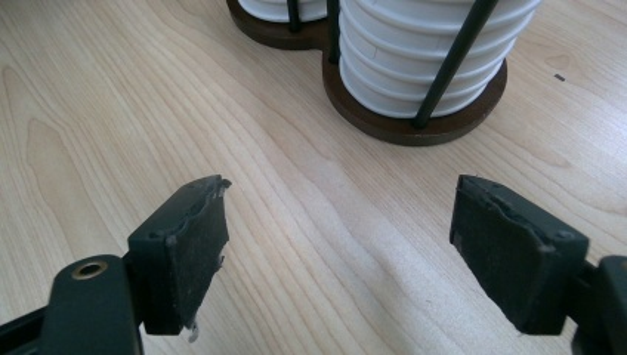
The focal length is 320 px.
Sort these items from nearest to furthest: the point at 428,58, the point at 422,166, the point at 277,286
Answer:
the point at 428,58
the point at 277,286
the point at 422,166

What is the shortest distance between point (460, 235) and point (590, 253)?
4.15 inches

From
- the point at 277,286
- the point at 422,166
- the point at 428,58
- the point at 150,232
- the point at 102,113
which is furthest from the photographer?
the point at 102,113

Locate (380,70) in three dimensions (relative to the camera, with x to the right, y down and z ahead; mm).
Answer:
(32, -50, 149)

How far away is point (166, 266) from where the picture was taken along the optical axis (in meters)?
0.065

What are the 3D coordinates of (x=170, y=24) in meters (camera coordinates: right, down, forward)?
(-0.104, -0.112, 0.235)

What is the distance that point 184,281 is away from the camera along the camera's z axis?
0.229 ft

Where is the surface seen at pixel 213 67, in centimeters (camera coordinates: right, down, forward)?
(-6.6, -7.4, 21.5)

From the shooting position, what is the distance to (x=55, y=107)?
0.210 m

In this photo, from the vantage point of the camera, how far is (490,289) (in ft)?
0.271

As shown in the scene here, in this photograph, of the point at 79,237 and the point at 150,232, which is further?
the point at 79,237

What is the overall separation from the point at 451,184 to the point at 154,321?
150 millimetres

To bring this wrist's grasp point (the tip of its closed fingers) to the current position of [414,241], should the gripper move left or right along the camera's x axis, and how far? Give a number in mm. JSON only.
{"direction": "right", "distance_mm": 42}

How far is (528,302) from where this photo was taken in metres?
0.069

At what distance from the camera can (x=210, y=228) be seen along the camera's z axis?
8.5 cm

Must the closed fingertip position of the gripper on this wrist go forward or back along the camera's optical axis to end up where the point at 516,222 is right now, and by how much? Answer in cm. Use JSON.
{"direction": "back", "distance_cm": 4.1}

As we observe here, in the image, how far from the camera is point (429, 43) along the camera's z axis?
0.415 ft

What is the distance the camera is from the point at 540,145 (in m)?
0.176

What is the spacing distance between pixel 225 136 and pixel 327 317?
0.115 meters

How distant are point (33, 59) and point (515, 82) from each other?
12.85 inches

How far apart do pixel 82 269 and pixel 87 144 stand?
0.166 metres

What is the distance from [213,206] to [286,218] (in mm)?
84

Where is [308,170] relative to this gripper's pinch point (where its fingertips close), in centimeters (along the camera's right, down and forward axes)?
(-1.1, -1.0, 6.6)

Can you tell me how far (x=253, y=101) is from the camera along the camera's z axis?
0.201 meters

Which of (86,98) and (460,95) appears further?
(86,98)

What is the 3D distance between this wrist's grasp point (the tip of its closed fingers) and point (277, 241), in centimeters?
6.3

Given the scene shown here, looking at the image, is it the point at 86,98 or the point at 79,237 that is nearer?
the point at 79,237
